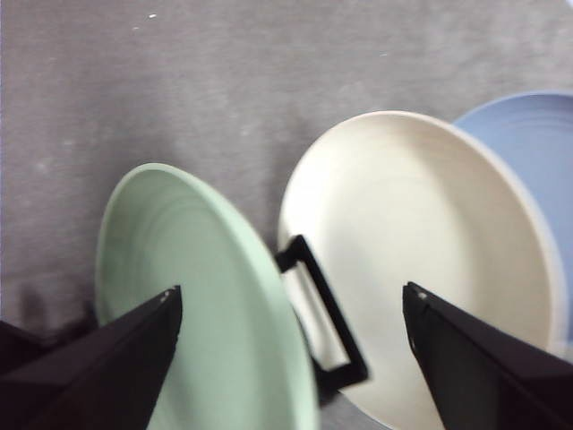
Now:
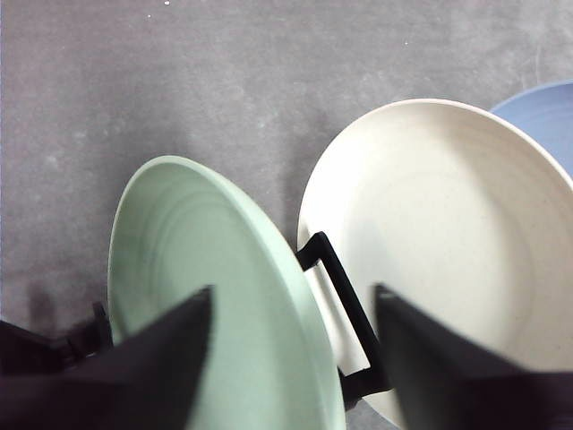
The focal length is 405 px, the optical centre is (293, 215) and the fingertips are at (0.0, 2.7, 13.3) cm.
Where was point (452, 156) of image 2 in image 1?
[418, 163]
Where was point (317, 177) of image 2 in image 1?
[295, 183]
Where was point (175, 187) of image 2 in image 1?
[160, 193]
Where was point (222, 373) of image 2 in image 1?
[207, 365]
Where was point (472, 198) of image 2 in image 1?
[437, 202]
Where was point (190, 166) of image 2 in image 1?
[174, 173]
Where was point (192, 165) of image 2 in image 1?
[176, 172]
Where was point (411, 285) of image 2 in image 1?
[386, 282]
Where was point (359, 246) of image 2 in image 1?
[338, 247]
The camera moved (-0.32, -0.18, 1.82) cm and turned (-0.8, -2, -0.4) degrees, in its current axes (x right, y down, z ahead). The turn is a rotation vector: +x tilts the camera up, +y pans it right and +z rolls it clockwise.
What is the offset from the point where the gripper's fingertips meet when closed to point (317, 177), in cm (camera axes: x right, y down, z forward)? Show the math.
In image 1: (295, 183)
Lens distortion: small
Without the rotation = (295, 183) rotated by (0.8, 2, 0.4) degrees = (309, 177)
Shift in x = 309 − 317 = -8 px, too small to triangulate
Estimated depth ≈ 29.5 cm
Right of the camera = (x − centre x) × depth / focal length = (317 − 293) × 29.5 / 405 = 1.7 cm
Down from the camera = (y − centre y) × depth / focal length = (177 − 215) × 29.5 / 405 = -2.8 cm
Offset = (right, down, depth) − fingertips = (1.7, -2.8, 29.5) − (0.0, 2.7, 13.3) = (1.7, -5.5, 16.2) cm
Would the fingertips close on that exact spot? no
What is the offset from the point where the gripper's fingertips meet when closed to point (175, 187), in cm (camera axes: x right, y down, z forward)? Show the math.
In image 1: (160, 193)
Lens distortion: small
Without the rotation = (160, 193) rotated by (0.8, 2, 0.4) degrees = (176, 187)
Shift in x = 176 − 175 = 1 px, too small to triangulate
Estimated depth ≈ 20.0 cm
Right of the camera = (x − centre x) × depth / focal length = (175 − 293) × 20.0 / 405 = -5.8 cm
Down from the camera = (y − centre y) × depth / focal length = (187 − 215) × 20.0 / 405 = -1.4 cm
Offset = (right, down, depth) − fingertips = (-5.8, -1.4, 20.0) − (0.0, 2.7, 13.3) = (-5.8, -4.1, 6.7) cm
Would the fingertips close on that exact spot? no
